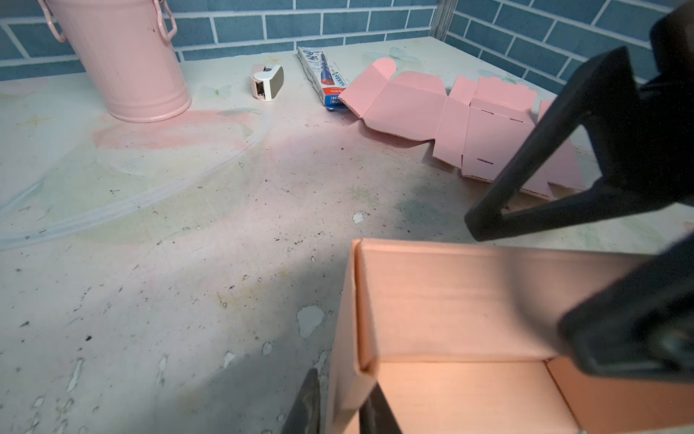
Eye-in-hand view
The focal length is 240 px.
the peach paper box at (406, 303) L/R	right
